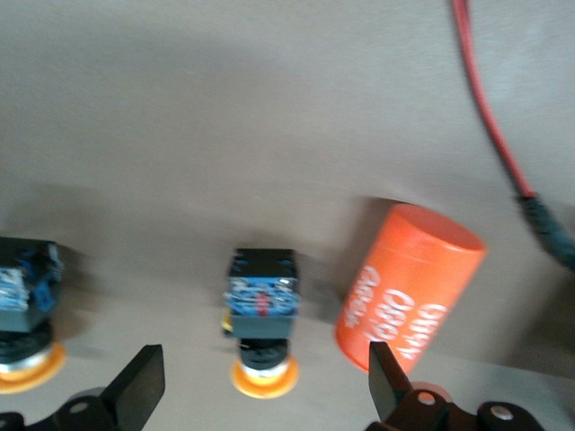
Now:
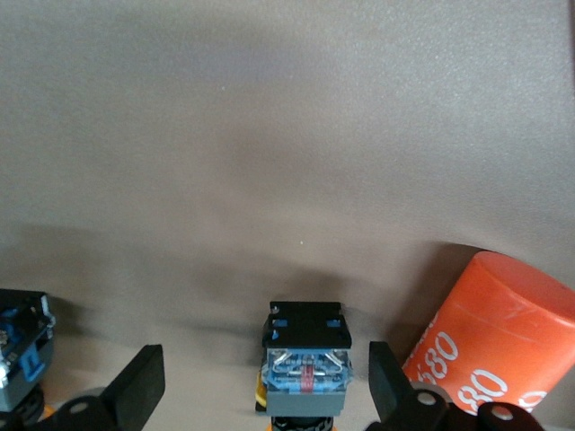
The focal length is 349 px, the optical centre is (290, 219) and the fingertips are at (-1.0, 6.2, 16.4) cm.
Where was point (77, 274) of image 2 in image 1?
[80, 226]
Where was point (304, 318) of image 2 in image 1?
[261, 258]
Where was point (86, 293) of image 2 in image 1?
[87, 243]
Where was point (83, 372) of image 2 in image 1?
[85, 312]
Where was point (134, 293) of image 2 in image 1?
[126, 243]
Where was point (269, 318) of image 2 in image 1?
[233, 259]
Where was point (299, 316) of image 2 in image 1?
[258, 257]
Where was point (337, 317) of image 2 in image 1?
[288, 258]
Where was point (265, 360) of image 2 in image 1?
[228, 290]
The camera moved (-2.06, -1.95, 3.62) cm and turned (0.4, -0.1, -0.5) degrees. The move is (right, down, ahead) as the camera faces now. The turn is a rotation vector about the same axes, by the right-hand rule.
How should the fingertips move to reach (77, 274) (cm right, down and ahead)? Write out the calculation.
Match in image 1: (80, 226)
Lens distortion: small
With the camera's turn undone = (80, 226) rotated by (-0.4, 0.1, 0.5) degrees = (81, 227)
Disparity in y = 227 - 274 = -47 px
Pixels from centre = 227 - 219 = 8 px
Depth = (focal length * move down - pixels from centre * move ahead) / disparity = (349 * (-1.95) - 8 * 3.62) / (-47) = (-680.55 - 28.96) / (-47) = -709.51 / (-47) = 15.1 cm
Right of the camera = (x - centre x) * depth / focal length = (77 - 290) * 15.1 / 349 = -9.2 cm
Down from the camera = (y - centre y) * depth / focal length = (274 - 219) * 15.1 / 349 = 2.4 cm
Offset = (right, down, depth) - fingertips = (-9.2, 2.4, 15.1) - (-1.0, 6.2, 16.4) = (-8.2, -3.8, -1.3) cm
If I closed now, would that point be between the fingertips? no
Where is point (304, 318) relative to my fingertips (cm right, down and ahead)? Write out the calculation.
Match in image 1: (261, 258)
Lens distortion: small
With the camera's turn undone = (261, 258) rotated by (-0.4, 0.1, 0.5) degrees = (261, 260)
Disparity in y = 260 - 318 = -58 px
Pixels from centre = 260 - 219 = 41 px
Depth = (focal length * move down - pixels from centre * move ahead) / disparity = (349 * (-1.95) - 41 * 3.62) / (-58) = (-680.55 - 148.42) / (-58) = -828.97 / (-58) = 14.3 cm
Right of the camera = (x - centre x) * depth / focal length = (304 - 290) * 14.3 / 349 = 0.6 cm
Down from the camera = (y - centre y) * depth / focal length = (318 - 219) * 14.3 / 349 = 4.1 cm
Offset = (right, down, depth) - fingertips = (0.6, 4.1, 14.3) - (-1.0, 6.2, 16.4) = (1.6, -2.1, -2.1) cm
If I closed now, would that point be between the fingertips? no
